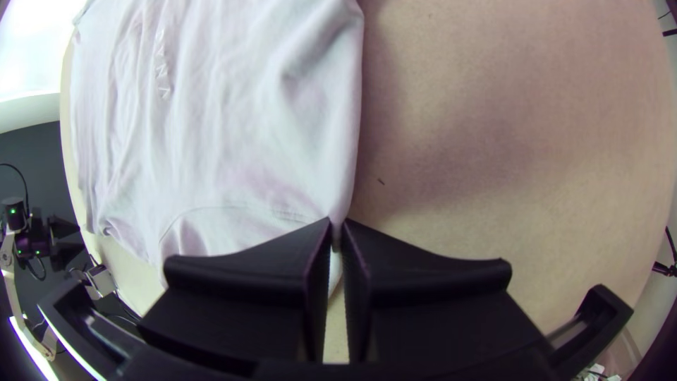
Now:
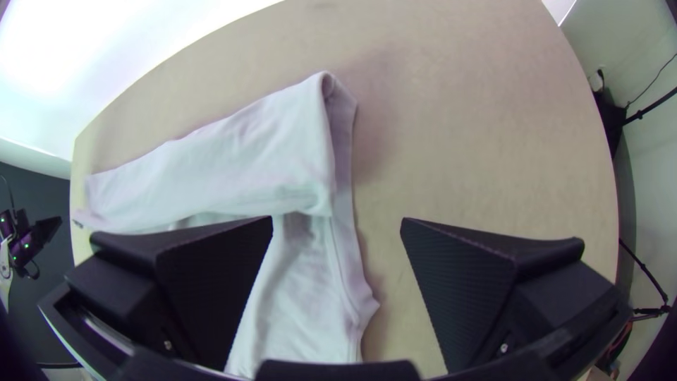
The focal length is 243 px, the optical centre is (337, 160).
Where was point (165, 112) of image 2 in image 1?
out of view
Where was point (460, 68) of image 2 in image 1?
out of view
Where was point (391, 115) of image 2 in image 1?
out of view
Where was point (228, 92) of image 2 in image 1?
out of view
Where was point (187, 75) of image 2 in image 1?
out of view
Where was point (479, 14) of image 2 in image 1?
out of view
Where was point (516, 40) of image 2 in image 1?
out of view
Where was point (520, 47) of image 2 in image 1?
out of view
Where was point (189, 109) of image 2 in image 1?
out of view
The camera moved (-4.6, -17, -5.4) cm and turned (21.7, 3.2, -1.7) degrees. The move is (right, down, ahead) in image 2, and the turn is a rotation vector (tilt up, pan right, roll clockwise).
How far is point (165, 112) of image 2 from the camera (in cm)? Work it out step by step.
Match in image 1: out of view, so can't triangulate
Estimated depth ~ 29.0 cm
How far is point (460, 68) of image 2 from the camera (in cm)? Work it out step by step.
Match in image 1: out of view, so can't triangulate
Estimated depth ~ 20.3 cm
